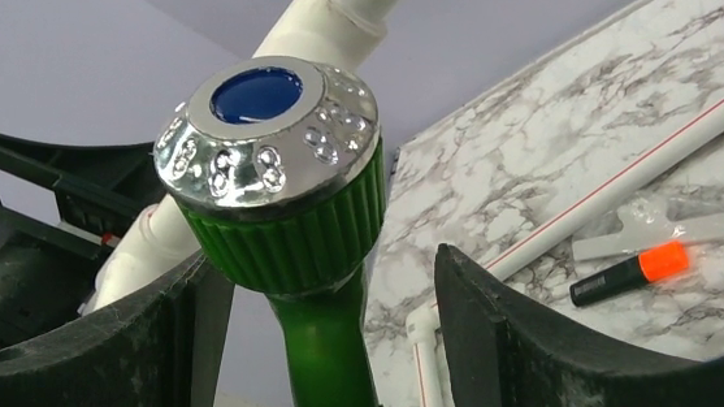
Question: Quick one: fingertip distance to the green faucet at pixel (284, 236)? In inches, please. Leave out the unit.
Answer: 2.3

